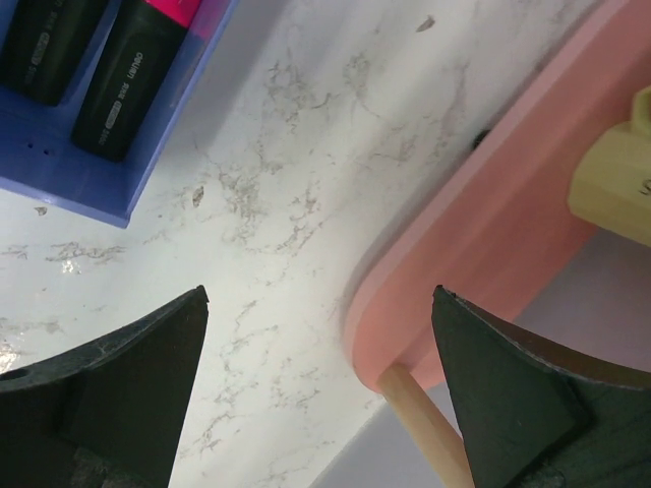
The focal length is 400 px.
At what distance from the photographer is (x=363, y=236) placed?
301 mm

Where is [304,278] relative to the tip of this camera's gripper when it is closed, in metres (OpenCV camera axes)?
(-0.012, 0.004, 0.149)

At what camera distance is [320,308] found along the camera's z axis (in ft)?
1.043

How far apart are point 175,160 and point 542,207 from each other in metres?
0.277

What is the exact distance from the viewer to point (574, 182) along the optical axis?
316mm

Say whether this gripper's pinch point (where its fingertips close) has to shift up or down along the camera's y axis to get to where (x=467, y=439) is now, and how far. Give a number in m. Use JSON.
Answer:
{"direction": "down", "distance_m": 0.036}

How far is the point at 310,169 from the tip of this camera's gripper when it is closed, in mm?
131

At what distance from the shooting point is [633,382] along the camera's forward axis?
6.5 cm

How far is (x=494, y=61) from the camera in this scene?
10.82 inches

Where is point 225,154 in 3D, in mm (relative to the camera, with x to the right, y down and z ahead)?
(-58, -53, 233)

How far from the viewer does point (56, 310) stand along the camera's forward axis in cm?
23.8

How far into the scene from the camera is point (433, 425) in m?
0.292

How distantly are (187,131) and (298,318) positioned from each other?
163mm

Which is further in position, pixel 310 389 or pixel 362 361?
pixel 310 389

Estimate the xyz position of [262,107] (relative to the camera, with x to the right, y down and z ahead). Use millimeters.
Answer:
(-35, -80, 230)

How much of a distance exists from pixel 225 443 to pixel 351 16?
0.346 metres

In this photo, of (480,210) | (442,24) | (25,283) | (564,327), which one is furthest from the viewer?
(564,327)

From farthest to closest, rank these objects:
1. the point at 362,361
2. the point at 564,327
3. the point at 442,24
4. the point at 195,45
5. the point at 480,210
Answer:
the point at 564,327 > the point at 362,361 > the point at 480,210 > the point at 442,24 > the point at 195,45

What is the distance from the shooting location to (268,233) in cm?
26.9

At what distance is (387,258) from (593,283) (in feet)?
0.727

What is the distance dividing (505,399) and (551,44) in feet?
0.965

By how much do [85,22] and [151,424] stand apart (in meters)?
0.167

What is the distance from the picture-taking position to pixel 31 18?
0.527 ft

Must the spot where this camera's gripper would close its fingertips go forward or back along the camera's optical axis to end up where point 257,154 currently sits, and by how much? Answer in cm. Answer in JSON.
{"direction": "forward", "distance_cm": 9.2}

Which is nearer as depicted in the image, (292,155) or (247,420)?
(292,155)

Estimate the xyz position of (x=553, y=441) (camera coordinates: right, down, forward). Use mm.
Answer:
(42, 36, 71)

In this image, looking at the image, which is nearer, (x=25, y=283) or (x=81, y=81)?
(x=81, y=81)
